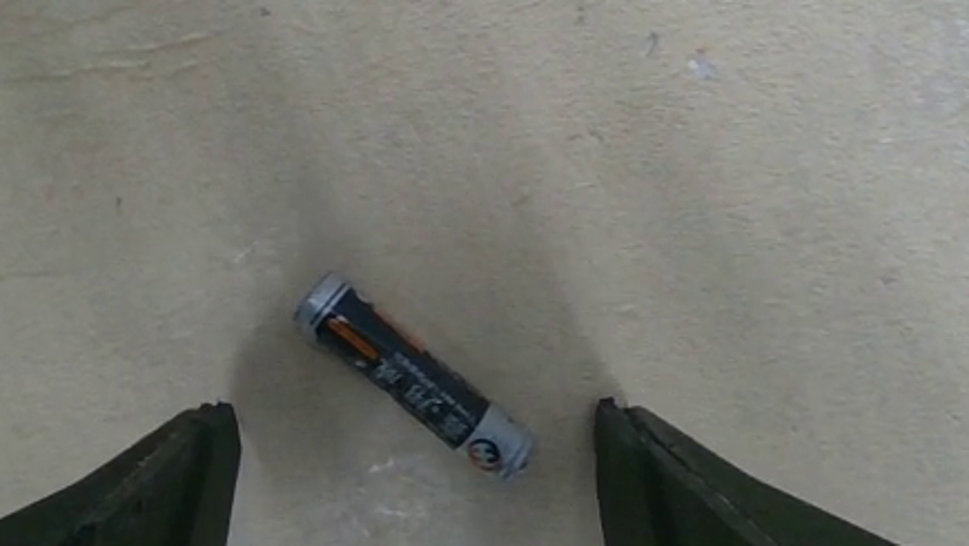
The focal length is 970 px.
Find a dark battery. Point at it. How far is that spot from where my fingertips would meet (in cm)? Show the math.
Where the fingertips would meet: pixel (415, 399), depth ~ 14.8 cm
Dark battery: pixel (413, 375), depth ~ 14.8 cm
Ahead = object depth - fingertip depth = 14.8 - 14.8 = 0.0 cm
Right of the fingertips ~ 0.0 cm
Down from the fingertips ~ -0.4 cm
Distance = sqrt(ahead**2 + right**2 + down**2) = sqrt(0.0**2 + 0.0**2 + (-0.4)**2) = 0.4 cm
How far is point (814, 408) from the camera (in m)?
0.150
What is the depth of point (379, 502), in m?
0.163
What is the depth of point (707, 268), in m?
0.148
